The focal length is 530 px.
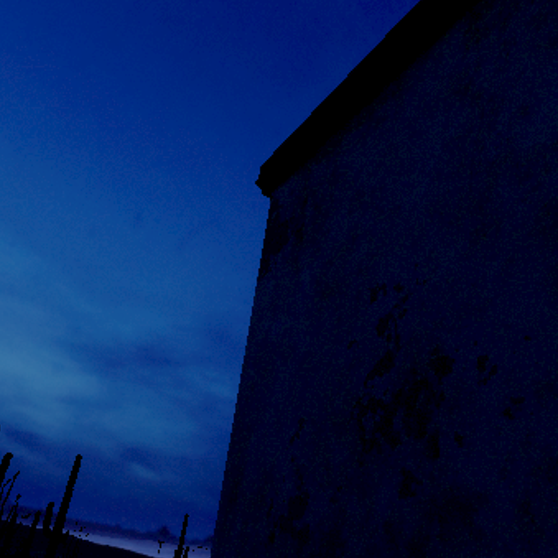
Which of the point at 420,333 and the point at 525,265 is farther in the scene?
the point at 420,333

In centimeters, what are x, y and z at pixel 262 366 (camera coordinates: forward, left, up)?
(289, 9, -49)

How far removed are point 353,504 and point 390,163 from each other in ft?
5.05

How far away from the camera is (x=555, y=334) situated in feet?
4.78

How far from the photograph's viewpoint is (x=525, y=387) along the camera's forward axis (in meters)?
1.47

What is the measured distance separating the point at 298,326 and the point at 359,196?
727 mm

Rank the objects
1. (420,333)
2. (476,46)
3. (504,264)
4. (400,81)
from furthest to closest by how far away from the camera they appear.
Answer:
(400,81), (476,46), (420,333), (504,264)

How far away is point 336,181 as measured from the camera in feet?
9.72

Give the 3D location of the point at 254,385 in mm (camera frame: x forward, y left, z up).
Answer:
(2882, 131, -595)

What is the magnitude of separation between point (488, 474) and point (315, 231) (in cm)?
174

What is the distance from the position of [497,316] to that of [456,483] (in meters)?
0.52

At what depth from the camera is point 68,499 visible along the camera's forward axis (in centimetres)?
4149

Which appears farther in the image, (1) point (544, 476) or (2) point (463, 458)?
(2) point (463, 458)

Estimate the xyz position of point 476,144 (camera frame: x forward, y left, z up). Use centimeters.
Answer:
(206, -76, 51)

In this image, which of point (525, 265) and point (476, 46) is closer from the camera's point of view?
point (525, 265)

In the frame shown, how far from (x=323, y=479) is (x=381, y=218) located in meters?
1.17

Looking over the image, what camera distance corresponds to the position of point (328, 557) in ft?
6.15

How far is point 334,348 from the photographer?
2.35 meters

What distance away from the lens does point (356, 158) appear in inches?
113

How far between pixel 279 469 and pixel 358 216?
127 centimetres

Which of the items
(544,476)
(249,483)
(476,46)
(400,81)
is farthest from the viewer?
(400,81)

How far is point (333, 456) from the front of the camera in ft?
6.79

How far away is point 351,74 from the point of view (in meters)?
3.13
